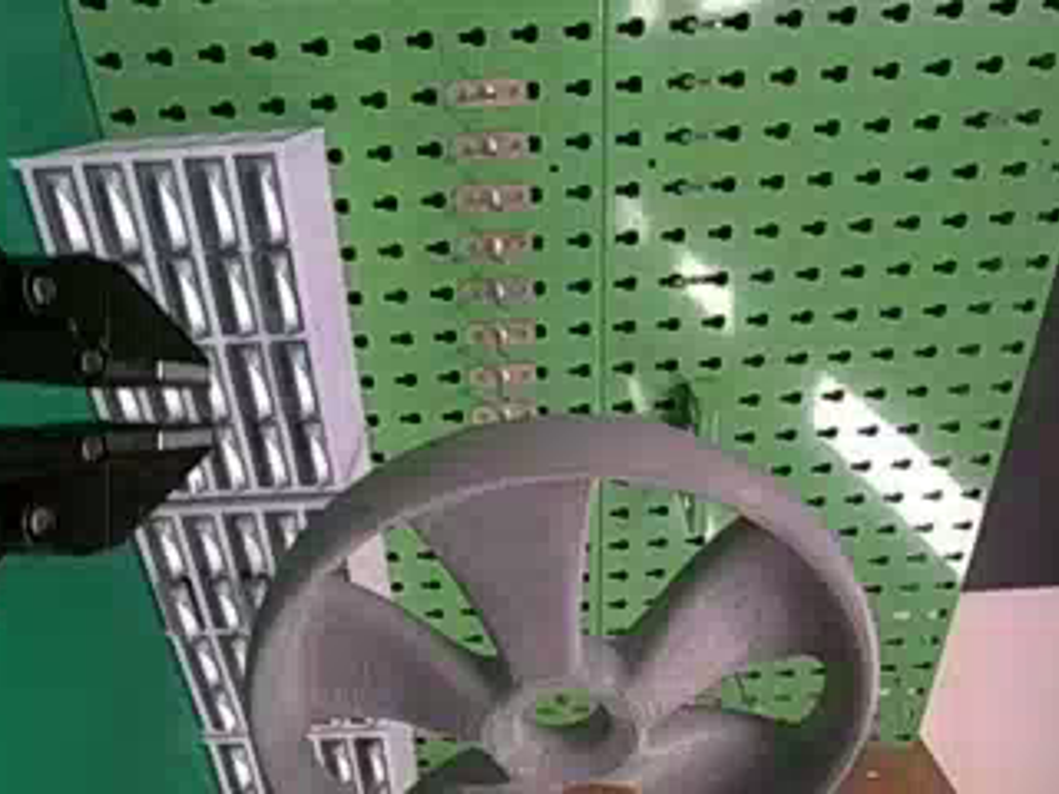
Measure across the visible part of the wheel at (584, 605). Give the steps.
Real size ≈ 25.3 cm
Endpoints: (266, 605), (865, 605)
Size in pixels = 865 - 266 = 599 px
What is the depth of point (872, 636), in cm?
31.5
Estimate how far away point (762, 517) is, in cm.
27.4
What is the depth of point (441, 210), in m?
0.74
